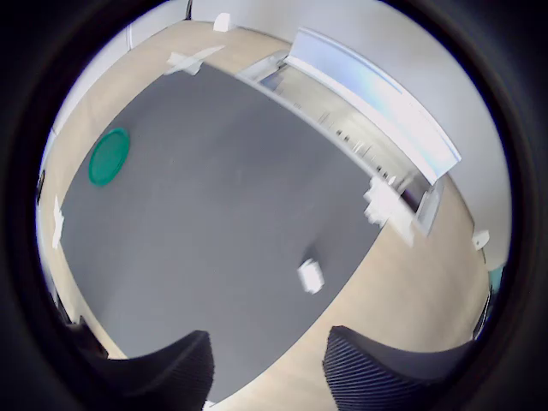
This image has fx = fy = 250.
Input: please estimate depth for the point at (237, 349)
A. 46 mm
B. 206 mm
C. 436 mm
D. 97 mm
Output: B. 206 mm
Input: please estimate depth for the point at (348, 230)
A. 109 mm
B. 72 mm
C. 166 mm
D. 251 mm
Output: D. 251 mm
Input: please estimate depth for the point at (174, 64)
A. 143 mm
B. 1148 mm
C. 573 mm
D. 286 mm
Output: D. 286 mm
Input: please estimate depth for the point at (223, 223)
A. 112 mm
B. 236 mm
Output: B. 236 mm
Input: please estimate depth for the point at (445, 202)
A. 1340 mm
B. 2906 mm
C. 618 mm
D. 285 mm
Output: D. 285 mm
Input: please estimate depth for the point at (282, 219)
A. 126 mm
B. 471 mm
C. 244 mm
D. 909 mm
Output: C. 244 mm
